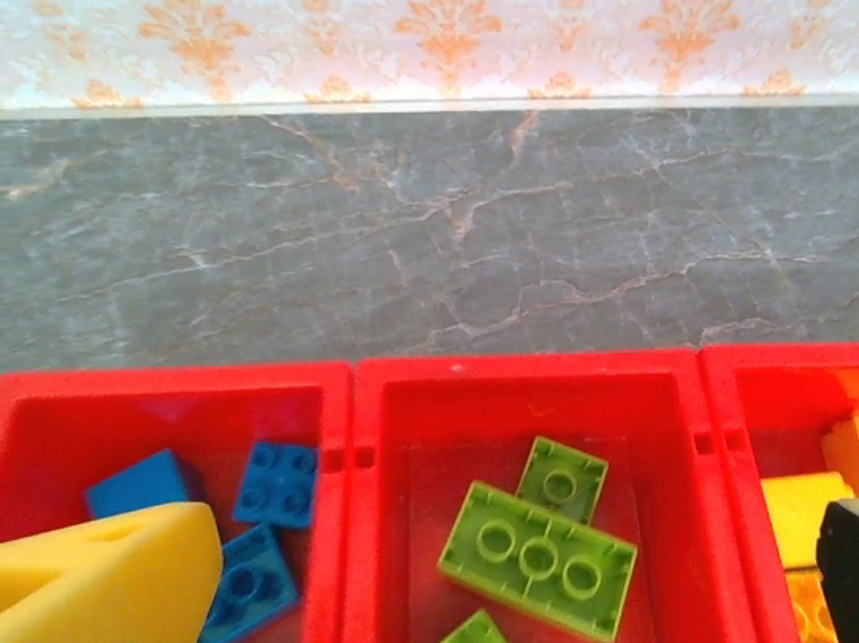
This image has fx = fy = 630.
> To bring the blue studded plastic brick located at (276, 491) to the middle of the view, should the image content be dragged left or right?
right
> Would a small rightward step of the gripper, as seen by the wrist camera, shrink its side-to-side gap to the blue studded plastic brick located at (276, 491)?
no
